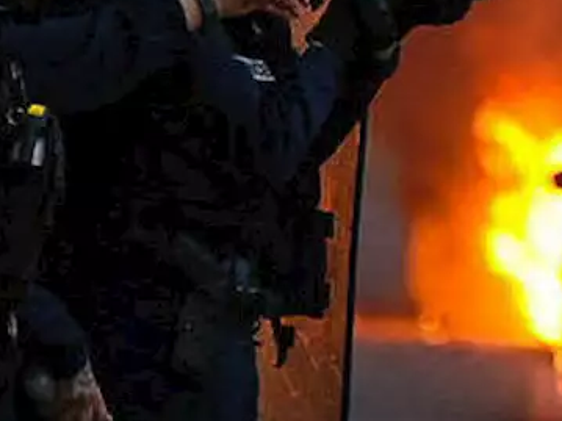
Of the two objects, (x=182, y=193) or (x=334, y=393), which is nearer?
(x=182, y=193)

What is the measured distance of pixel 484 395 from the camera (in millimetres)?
36248

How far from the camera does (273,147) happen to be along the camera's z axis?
38.9 feet

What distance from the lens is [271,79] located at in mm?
12168

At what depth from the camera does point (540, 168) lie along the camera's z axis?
4760cm

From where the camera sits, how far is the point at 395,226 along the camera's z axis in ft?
161

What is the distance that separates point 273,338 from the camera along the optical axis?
1446 centimetres

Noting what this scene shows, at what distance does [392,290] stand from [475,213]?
1547 millimetres

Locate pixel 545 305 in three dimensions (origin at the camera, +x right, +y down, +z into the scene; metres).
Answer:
(1.63, 0.59, 45.45)

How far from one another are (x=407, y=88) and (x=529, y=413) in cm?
1417

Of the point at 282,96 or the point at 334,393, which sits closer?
the point at 282,96

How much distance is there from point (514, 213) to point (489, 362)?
704 centimetres

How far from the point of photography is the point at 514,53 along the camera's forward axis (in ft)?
156

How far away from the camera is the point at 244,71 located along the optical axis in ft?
39.0

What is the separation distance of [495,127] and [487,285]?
141 centimetres

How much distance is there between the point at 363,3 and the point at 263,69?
48cm

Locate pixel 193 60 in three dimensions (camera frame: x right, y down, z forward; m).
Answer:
(-0.14, -0.24, 11.72)

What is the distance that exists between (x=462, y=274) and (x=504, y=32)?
2.19 m

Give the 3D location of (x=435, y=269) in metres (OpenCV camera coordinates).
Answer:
(1.03, 0.40, 49.12)

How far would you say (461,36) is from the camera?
48.0m
